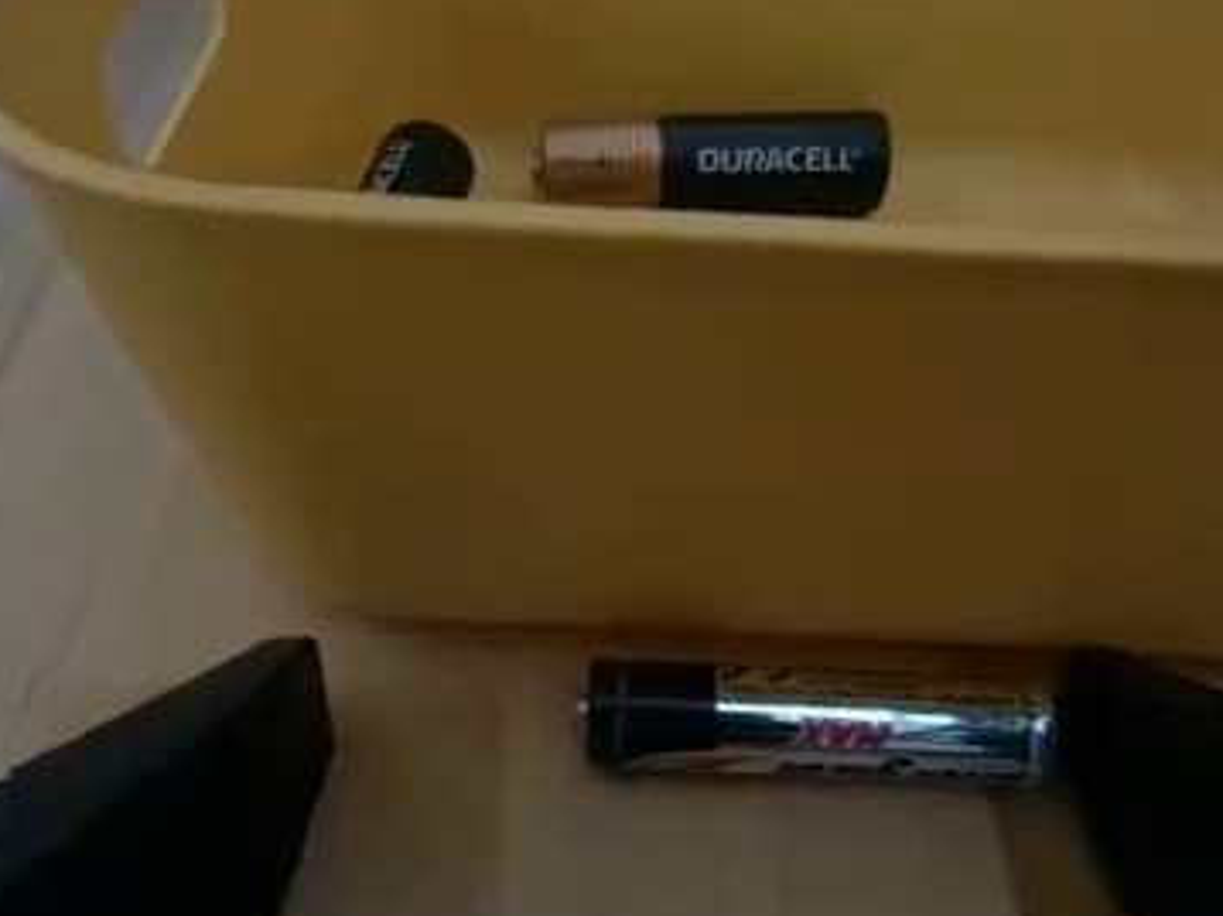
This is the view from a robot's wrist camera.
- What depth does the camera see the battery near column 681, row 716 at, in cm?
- approx. 9.8 centimeters
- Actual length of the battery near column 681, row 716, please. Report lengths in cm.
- approx. 4.2 centimeters
